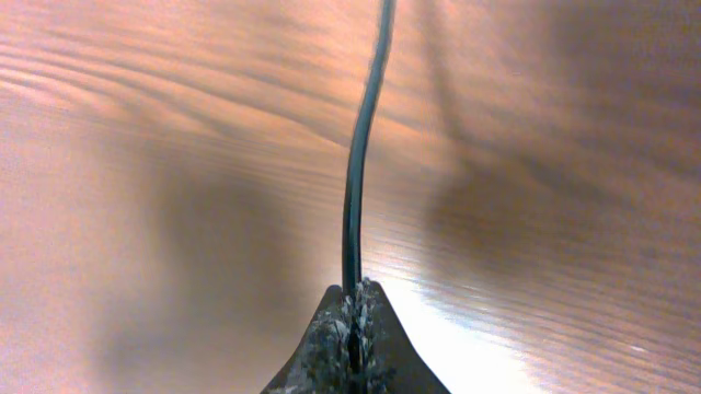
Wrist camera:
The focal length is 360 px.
### Which is at a greater distance from the camera, pixel (117, 189) or pixel (583, 254)? Use a full sentence.
Between pixel (583, 254) and pixel (117, 189), the one that lies farther from the camera is pixel (117, 189).

### Which is at a greater distance from the camera, pixel (204, 115) or pixel (586, 206)? Use a full sentence.
Between pixel (586, 206) and pixel (204, 115), the one that lies farther from the camera is pixel (204, 115).

### Which is at a greater distance from the camera, pixel (312, 200) or pixel (85, 73)? Use a full sentence.
Between pixel (85, 73) and pixel (312, 200), the one that lies farther from the camera is pixel (85, 73).

